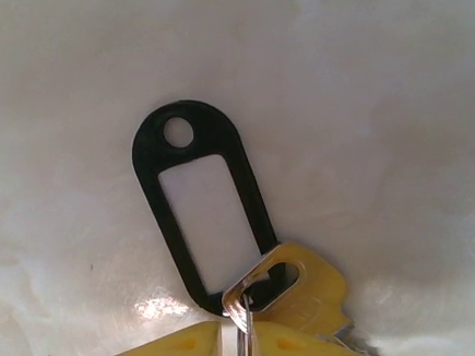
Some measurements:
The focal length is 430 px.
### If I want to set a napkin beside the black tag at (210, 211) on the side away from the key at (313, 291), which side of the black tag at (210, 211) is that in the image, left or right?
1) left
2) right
1) left

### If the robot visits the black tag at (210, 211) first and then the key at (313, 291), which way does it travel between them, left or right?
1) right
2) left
1) right

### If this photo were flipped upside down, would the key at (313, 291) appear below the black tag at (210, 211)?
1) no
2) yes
1) no

